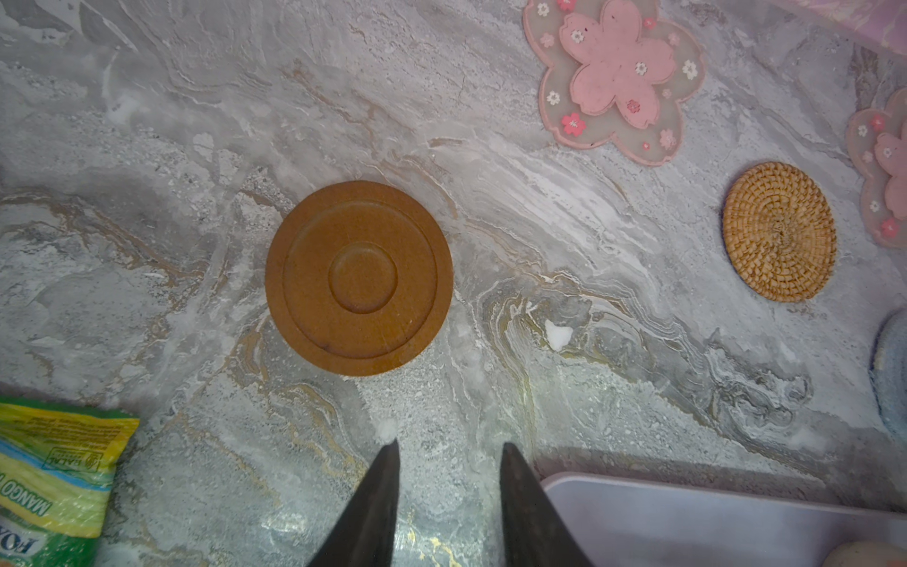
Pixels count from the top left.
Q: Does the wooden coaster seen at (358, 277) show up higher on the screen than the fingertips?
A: yes
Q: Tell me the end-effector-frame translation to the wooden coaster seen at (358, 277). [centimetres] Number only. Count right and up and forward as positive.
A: -5.6, +0.0, +11.2
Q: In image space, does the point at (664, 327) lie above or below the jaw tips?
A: above
